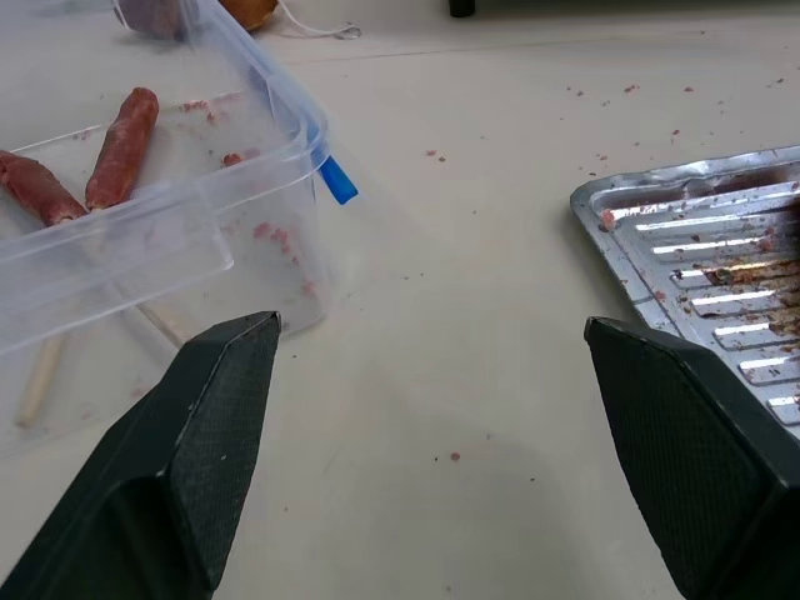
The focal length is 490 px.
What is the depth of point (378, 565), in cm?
10.4
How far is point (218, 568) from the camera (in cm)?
6.7
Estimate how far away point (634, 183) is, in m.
0.18
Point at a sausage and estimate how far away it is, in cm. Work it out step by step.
Location: (120, 159)
Opposite edges: (104, 143), (142, 158)
Span in the image = sqrt((142 - 104)^2 + (158 - 143)^2) = 41 px
Real span: about 1.8 cm
Depth = focal length * real span / span in the image = 490 * 1.8 / 41 = 21.5 cm
